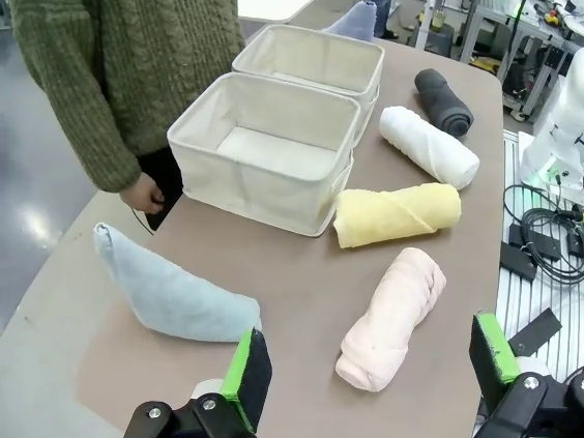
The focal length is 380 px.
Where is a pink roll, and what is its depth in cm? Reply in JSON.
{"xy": [391, 319], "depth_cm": 47.8}
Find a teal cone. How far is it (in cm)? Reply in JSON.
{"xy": [170, 297], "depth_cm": 43.2}
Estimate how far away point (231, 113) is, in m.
0.736
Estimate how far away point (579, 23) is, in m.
1.864
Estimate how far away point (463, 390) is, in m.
0.502
